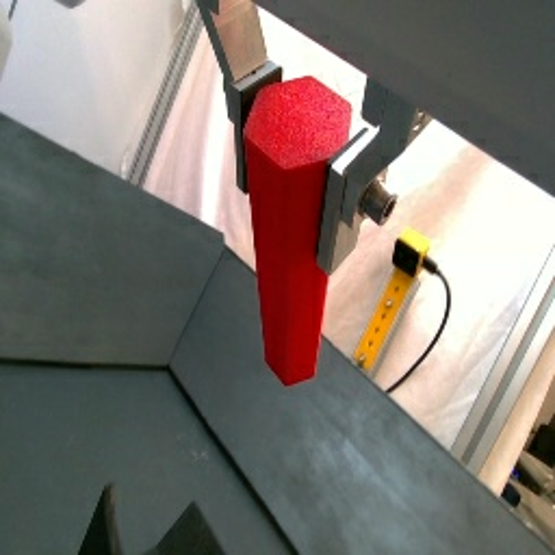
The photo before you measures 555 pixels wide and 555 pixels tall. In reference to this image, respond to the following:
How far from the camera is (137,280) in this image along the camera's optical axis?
0.493 meters

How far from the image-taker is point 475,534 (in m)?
0.374

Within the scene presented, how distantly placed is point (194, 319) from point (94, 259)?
6.91 inches

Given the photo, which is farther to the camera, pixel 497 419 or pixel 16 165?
pixel 497 419

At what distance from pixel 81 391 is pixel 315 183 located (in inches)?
14.61

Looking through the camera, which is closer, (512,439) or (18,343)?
(18,343)

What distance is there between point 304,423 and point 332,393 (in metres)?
0.055

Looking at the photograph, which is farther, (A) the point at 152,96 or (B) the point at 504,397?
(A) the point at 152,96

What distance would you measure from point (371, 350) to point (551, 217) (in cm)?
29.7

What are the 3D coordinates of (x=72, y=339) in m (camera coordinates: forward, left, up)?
(0.404, 0.238, -0.053)

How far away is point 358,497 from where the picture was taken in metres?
0.399

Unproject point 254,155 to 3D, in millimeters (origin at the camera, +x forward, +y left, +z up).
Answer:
(121, 6, 33)

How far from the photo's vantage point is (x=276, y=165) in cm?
11.3

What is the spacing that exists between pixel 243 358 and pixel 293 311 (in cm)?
36.7

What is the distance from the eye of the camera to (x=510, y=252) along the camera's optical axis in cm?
51.0

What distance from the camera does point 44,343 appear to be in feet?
1.236

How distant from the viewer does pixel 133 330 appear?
474mm

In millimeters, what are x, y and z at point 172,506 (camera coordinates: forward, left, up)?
(335, 98, -169)

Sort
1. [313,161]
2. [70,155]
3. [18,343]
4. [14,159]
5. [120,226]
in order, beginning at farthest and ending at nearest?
[120,226] > [70,155] > [14,159] > [18,343] > [313,161]

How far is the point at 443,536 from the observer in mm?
374

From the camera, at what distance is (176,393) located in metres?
0.492

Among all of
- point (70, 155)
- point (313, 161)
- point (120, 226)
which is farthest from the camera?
point (120, 226)

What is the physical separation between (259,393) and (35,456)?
26.7cm
